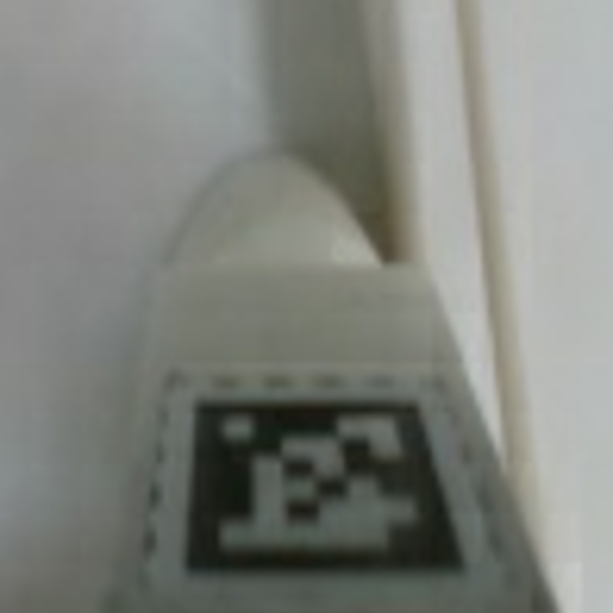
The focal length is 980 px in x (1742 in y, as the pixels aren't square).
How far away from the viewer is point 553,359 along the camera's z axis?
12.2 centimetres

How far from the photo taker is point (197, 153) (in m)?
0.139

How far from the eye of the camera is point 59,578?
0.146 m

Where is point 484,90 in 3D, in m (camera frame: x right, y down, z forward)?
(0.021, -0.014, 0.117)

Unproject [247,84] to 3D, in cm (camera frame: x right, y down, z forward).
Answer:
(-0.8, -1.8, 13.9)

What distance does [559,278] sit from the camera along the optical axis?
121mm

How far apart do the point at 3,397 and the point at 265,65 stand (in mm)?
47

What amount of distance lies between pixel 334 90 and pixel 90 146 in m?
0.035

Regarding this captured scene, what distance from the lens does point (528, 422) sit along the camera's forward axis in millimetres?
123

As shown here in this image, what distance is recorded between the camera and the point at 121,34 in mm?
135

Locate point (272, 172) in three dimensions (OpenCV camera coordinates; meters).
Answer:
(-0.005, -0.010, 0.136)

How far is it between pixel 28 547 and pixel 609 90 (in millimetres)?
88

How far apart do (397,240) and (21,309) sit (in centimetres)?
5.4

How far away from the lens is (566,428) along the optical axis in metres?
0.124

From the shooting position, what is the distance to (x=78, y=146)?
5.39 inches

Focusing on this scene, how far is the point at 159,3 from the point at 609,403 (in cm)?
6.6

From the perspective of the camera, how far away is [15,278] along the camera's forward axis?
13.8cm
